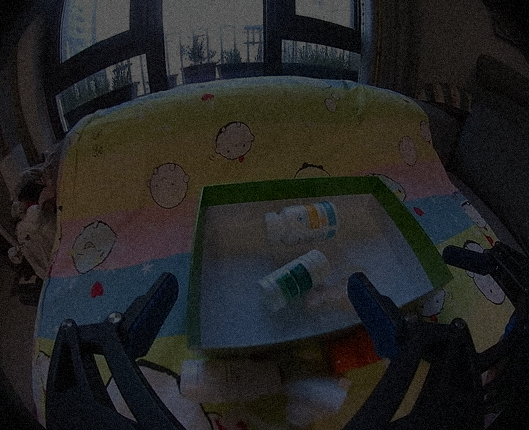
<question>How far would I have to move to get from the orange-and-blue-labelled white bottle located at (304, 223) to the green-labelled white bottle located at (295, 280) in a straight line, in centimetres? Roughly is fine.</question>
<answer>7 cm</answer>
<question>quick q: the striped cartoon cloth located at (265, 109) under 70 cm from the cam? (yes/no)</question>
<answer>Yes</answer>
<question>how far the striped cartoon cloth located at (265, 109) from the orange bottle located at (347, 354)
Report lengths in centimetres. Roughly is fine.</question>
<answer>39 cm</answer>
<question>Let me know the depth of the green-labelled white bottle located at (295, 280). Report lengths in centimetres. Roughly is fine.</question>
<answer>20 cm</answer>
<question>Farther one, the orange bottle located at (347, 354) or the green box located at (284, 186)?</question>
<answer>The green box</answer>
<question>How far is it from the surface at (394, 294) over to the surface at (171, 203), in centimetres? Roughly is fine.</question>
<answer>38 cm</answer>
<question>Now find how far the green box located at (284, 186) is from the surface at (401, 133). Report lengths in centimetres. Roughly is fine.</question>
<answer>40 cm</answer>
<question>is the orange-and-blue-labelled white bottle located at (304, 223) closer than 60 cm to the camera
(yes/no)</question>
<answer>Yes</answer>
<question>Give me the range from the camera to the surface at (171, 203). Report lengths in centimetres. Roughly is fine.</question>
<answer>34 cm</answer>
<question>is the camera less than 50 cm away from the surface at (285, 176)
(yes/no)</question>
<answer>Yes</answer>
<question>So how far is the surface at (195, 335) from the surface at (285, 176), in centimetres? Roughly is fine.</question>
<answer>33 cm</answer>
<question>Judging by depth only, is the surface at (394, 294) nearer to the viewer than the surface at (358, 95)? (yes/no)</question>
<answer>Yes</answer>
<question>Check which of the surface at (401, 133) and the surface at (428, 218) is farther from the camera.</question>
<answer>The surface at (401, 133)</answer>
